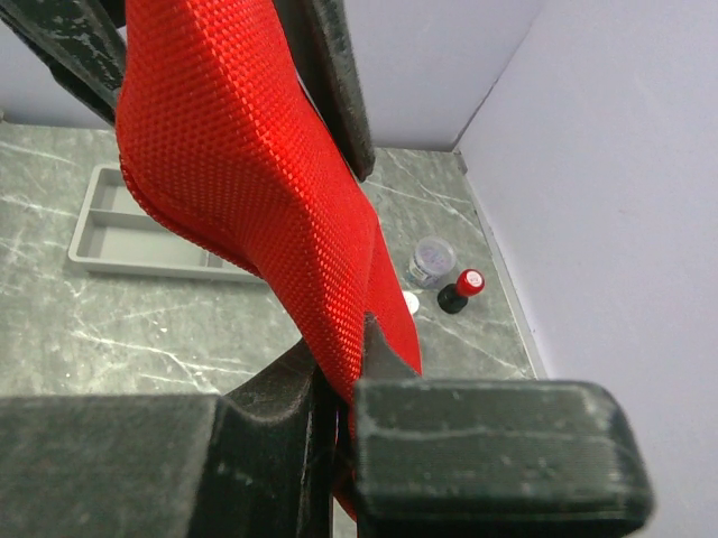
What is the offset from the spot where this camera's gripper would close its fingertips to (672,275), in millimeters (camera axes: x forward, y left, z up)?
(330, -338, 7)

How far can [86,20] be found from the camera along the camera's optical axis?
0.297ft

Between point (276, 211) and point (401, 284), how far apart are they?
0.57m

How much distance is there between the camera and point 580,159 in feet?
1.93

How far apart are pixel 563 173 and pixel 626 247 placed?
5.63 inches

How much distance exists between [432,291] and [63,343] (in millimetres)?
467

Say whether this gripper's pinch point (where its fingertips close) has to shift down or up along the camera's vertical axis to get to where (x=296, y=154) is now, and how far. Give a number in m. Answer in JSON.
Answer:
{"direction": "up", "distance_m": 0.036}

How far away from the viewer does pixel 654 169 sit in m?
0.49

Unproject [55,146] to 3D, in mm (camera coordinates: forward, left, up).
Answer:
(591, 422, 162)

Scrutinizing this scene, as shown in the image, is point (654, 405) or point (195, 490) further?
point (654, 405)

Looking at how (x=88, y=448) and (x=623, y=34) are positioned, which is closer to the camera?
(x=88, y=448)

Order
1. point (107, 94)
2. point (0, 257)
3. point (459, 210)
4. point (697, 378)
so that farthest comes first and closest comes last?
point (459, 210) > point (0, 257) > point (697, 378) > point (107, 94)

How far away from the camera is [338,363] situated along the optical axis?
93mm

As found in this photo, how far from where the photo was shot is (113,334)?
0.50 m

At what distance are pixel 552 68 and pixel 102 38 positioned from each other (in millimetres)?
660

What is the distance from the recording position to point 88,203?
0.53 meters

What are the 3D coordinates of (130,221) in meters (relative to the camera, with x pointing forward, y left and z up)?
(0.556, 0.300, 0.057)

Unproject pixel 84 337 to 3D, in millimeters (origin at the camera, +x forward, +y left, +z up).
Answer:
(485, 314, -80)

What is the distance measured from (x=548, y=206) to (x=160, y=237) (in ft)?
1.77

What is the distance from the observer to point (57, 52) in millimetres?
95

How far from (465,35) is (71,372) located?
667 mm

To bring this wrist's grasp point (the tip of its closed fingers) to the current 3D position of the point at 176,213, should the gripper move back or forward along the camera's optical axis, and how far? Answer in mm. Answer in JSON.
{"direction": "back", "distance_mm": 68}

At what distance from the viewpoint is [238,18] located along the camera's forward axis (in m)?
0.06

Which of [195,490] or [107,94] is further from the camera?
[107,94]

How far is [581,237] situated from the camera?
1.942 feet

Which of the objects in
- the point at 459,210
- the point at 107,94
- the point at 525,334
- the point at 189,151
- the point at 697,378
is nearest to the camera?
the point at 189,151

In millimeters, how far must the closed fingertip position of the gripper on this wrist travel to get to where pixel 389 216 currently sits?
562
